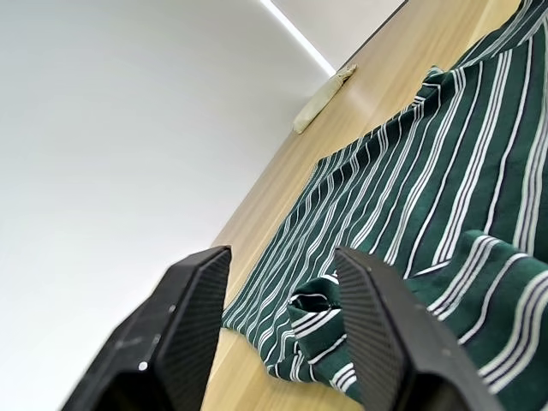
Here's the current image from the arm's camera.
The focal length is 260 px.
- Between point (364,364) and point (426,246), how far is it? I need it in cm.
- around 11.9 cm
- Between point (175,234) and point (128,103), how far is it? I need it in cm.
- around 36.6 cm
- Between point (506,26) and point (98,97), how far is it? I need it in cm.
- around 79.6 cm
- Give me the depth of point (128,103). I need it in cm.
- around 68.4 cm
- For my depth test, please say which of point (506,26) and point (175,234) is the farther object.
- point (175,234)
